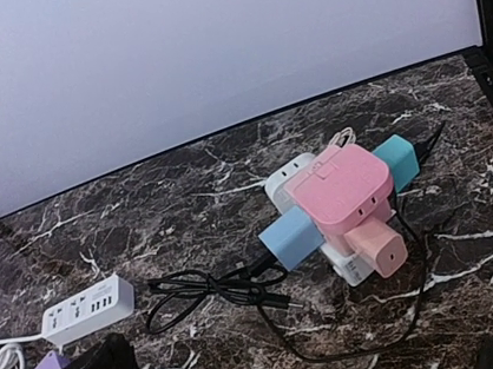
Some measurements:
Mirror the photo across its vertical centre line. From the pink adapter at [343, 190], which way is the white plug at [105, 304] now, right or left?
Answer: right
Would a block dropped immediately to the image-left of the white plug crowd the space between the white plug and the pink adapter?
Answer: no
Trimming the image upward from its lower edge, which of the white plug or the pink adapter is the last to be trimmed off?
Answer: the pink adapter
